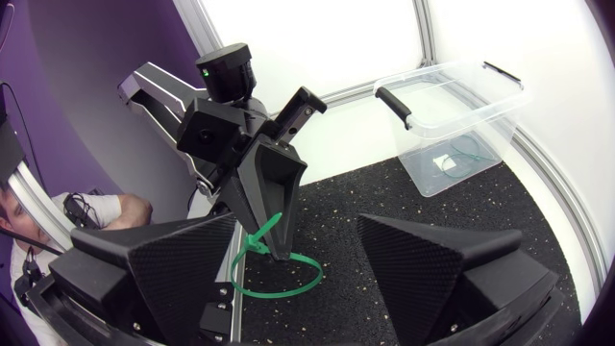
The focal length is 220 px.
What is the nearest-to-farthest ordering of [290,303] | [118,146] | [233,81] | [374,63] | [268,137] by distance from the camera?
1. [268,137]
2. [233,81]
3. [290,303]
4. [374,63]
5. [118,146]

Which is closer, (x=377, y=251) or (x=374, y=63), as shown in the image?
(x=377, y=251)

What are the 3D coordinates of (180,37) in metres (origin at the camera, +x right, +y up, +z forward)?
(-1.044, 1.106, 1.491)

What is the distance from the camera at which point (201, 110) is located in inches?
6.33

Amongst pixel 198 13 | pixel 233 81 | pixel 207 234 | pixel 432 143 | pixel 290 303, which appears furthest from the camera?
pixel 198 13

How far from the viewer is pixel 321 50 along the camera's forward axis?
0.665 meters

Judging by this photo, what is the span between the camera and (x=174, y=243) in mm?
57

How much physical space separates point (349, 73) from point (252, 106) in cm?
59.5

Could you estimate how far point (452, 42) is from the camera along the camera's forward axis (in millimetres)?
500

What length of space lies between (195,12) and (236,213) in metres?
0.684

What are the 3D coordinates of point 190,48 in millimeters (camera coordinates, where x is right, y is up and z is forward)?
(-972, 1027, 1608)

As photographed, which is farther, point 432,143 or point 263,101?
point 263,101

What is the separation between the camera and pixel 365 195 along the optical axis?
41.4 centimetres

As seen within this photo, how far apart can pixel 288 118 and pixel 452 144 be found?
427mm

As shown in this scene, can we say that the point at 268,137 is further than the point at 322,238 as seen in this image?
No

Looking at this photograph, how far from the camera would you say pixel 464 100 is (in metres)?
0.393

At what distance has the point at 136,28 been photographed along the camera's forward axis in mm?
1149

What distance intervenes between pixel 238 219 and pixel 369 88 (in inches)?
28.05

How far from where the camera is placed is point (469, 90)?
1.238 feet

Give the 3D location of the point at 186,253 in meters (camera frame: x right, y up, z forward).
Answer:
(-0.038, -0.031, 0.063)

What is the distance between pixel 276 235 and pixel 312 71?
2.247 ft

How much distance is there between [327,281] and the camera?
1.027ft

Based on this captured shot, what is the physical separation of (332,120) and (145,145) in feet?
4.502
